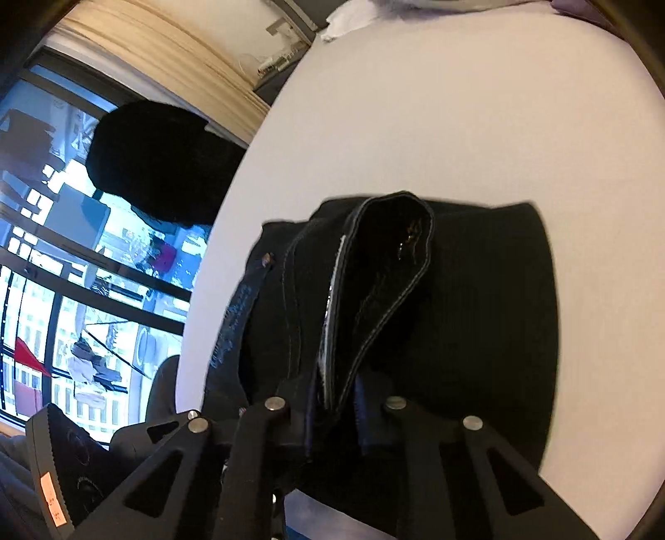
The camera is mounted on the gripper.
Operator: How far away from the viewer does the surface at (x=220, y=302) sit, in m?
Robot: 0.33 m
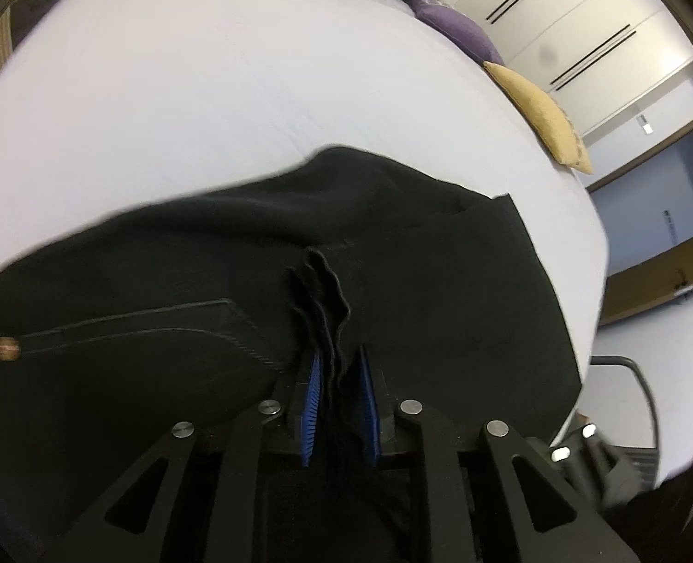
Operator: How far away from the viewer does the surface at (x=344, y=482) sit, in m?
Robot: 0.10 m
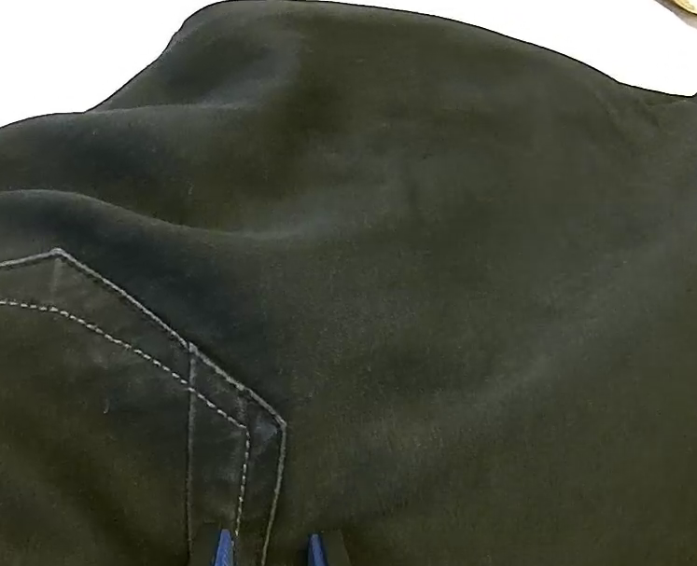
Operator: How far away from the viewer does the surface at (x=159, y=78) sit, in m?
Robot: 0.19 m
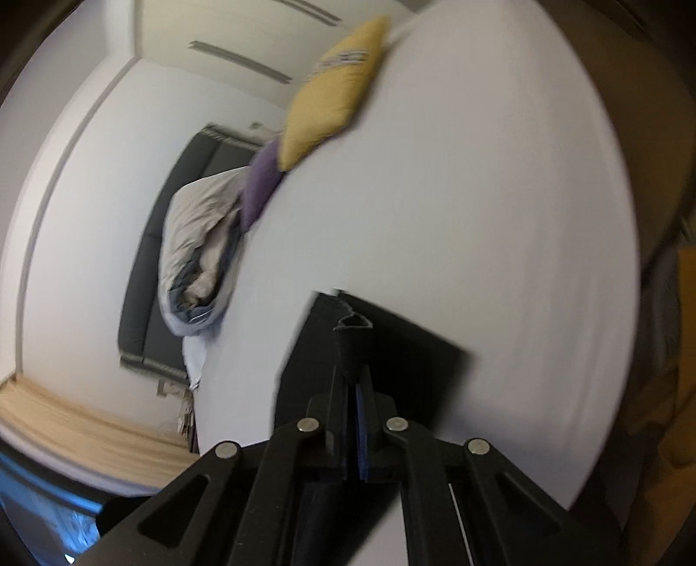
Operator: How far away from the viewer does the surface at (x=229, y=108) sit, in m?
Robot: 1.69 m
